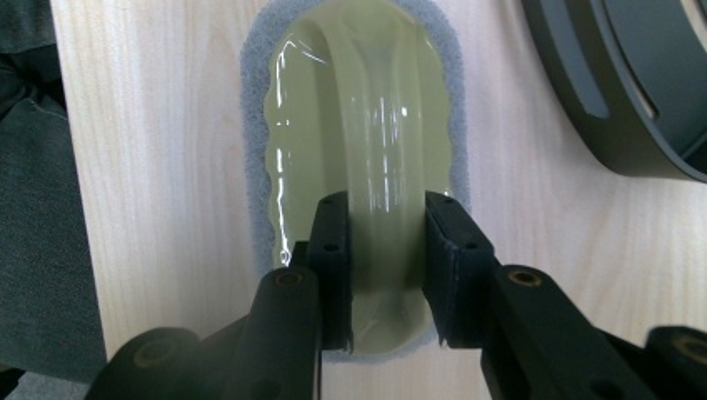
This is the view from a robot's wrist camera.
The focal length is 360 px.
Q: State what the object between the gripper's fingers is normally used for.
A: It is normally used for scrubbing surfaces clean.
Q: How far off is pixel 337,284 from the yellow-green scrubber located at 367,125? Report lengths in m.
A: 0.040m
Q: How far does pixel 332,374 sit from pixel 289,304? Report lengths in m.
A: 0.147m
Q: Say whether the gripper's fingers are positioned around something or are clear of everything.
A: The fingers are positioned on either side of a raised handle.
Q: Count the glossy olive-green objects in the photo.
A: There is one glossy olive-green object.
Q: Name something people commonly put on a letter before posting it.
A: A postage stamp
